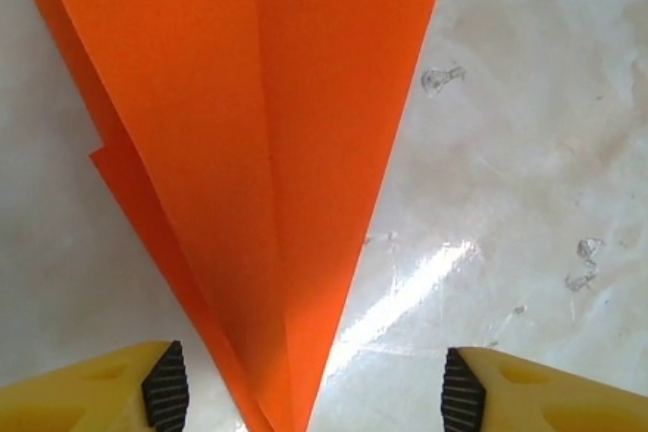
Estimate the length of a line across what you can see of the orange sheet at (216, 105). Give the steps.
Physical size ≈ 9.5 cm
Endpoints: (96, 159), (429, 12)
Size in the image = √((429 − 96)² + (159 − 12)²) = 364 px
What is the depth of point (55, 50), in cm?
12.7
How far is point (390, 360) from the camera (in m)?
0.152
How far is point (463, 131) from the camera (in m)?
0.162
